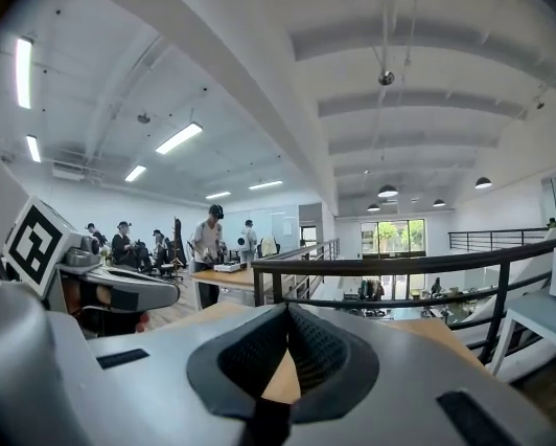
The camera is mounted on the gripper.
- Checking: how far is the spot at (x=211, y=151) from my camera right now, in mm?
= 4087
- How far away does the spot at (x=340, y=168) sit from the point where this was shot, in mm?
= 5013
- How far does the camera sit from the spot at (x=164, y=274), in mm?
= 3834
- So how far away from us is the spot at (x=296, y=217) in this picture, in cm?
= 555.7
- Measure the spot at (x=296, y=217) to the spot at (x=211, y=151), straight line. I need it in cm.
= 343.5
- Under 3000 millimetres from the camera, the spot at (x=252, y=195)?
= No
